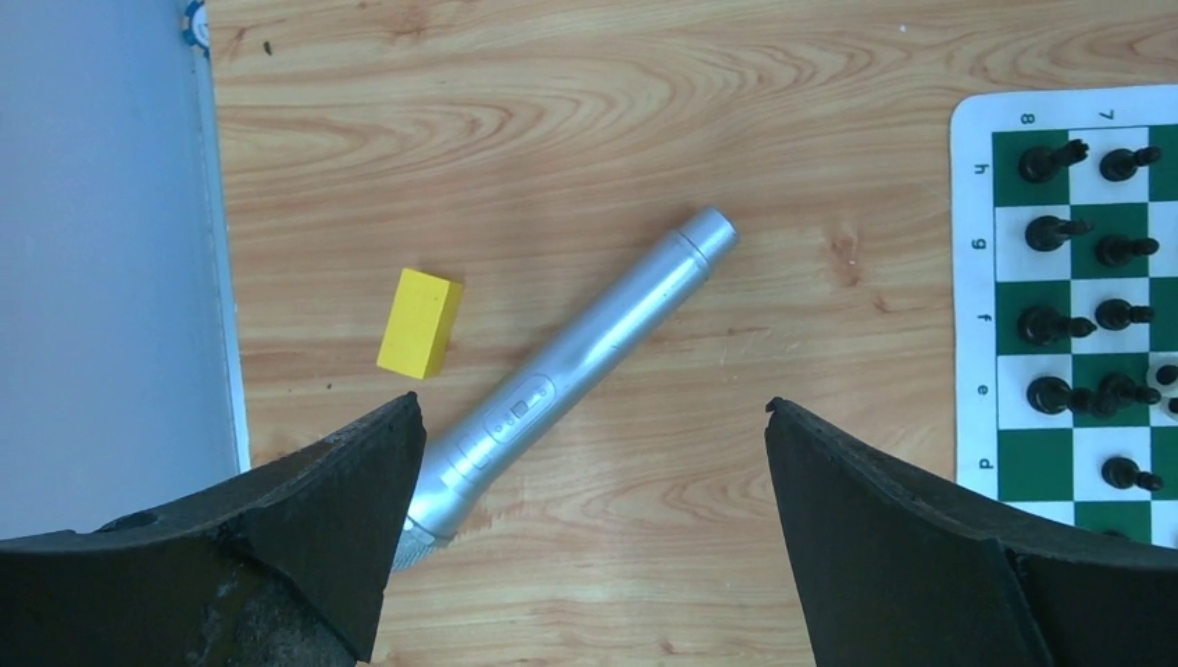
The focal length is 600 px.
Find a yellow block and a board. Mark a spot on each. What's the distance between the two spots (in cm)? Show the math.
Yellow block: pixel (427, 298), depth ≈ 28.9 cm
Board: pixel (1032, 455), depth ≈ 29.9 cm
Difference across the image ≈ 31.1 cm
Depth difference = 29.9 − 28.9 = 1.0 cm
Total distance = √(difference across the image² + depth difference²) = √(31.1² + 1.0²) = 31.1 cm
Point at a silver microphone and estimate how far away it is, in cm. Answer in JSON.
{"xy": [529, 402], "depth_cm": 27.9}
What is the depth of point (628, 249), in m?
0.309
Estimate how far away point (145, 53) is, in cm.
32.1
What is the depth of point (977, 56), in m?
0.296
